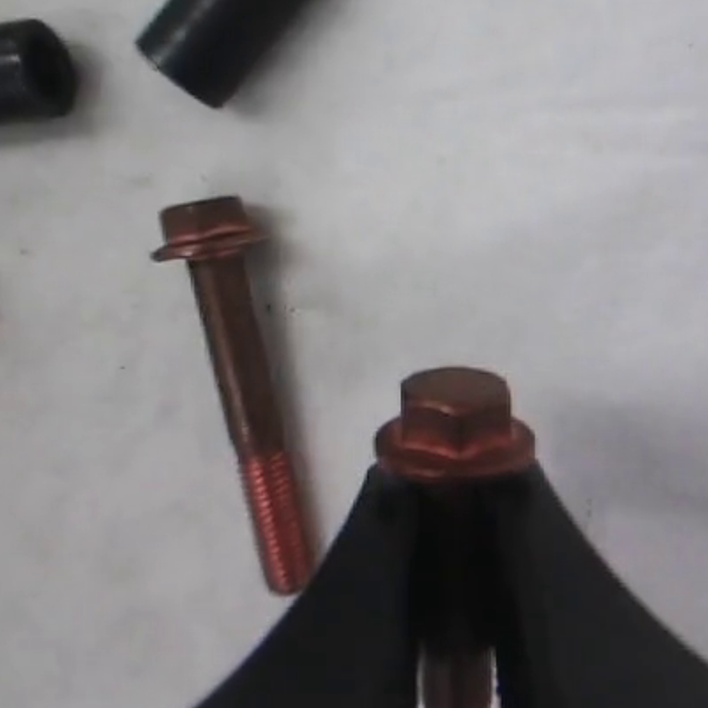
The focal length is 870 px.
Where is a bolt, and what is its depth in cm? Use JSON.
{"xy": [210, 235], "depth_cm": 14.7}
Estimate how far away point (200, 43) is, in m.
0.14
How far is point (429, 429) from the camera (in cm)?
10.2
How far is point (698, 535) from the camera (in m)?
0.16
